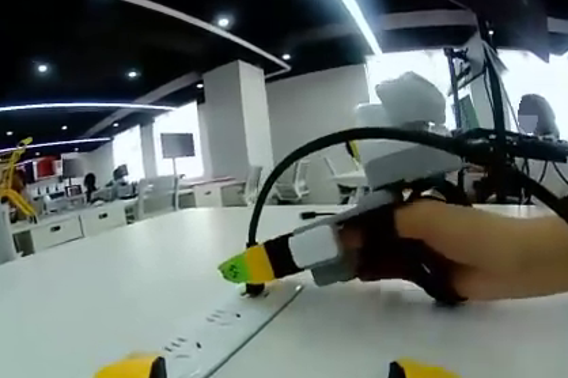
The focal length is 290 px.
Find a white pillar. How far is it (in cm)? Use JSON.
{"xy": [233, 113], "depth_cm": 383.3}
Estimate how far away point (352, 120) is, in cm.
433.8
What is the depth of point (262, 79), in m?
4.095
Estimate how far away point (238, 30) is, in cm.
304.3
